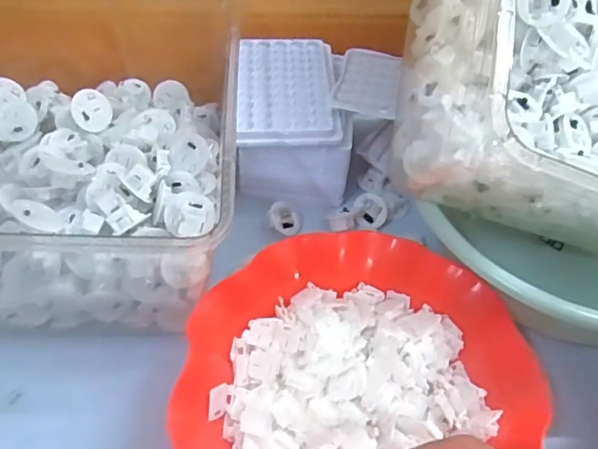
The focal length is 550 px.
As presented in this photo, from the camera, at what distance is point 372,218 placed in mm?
506

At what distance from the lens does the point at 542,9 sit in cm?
37.7

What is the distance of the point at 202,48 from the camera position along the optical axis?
1.791 ft

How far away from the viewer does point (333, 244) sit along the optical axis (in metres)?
0.415

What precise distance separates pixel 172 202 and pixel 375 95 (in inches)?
8.15

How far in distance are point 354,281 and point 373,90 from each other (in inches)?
6.80

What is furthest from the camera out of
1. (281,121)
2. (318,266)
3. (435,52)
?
(281,121)

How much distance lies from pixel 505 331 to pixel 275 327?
15.9 cm

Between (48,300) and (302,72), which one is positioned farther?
(302,72)

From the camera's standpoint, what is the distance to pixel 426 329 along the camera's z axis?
393mm

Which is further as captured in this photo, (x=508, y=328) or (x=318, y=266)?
(x=318, y=266)

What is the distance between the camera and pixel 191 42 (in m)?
0.543

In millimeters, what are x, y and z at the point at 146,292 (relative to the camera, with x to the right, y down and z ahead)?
(-101, 45, 366)

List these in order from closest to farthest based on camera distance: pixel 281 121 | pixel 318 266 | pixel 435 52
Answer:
pixel 435 52
pixel 318 266
pixel 281 121

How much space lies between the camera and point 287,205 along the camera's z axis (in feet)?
1.635

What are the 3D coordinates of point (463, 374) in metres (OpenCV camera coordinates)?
(0.117, 0.106, 0.388)

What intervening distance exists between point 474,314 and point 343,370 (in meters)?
0.102

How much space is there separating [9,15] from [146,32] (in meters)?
0.141

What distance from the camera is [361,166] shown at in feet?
1.739

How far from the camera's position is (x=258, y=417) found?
0.352 metres

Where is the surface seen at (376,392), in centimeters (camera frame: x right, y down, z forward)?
(5.3, 11.5, 37.6)

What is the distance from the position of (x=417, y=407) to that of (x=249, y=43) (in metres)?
0.351

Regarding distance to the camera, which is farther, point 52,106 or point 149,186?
point 52,106
